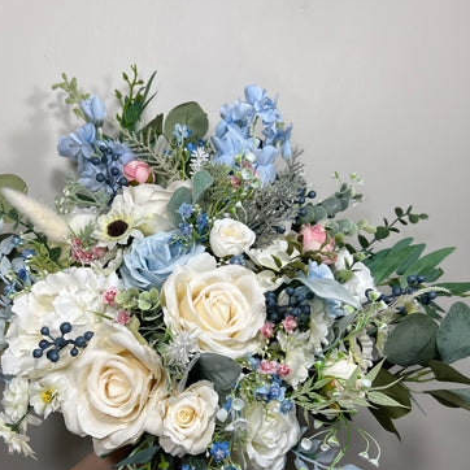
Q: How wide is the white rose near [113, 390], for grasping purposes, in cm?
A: 10.3 cm wide.
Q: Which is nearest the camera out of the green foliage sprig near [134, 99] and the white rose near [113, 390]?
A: Pretty sure it's the white rose.
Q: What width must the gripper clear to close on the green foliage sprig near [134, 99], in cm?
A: It's about 3.3 cm across.
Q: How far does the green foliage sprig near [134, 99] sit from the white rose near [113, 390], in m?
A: About 0.310 m, straight-line.
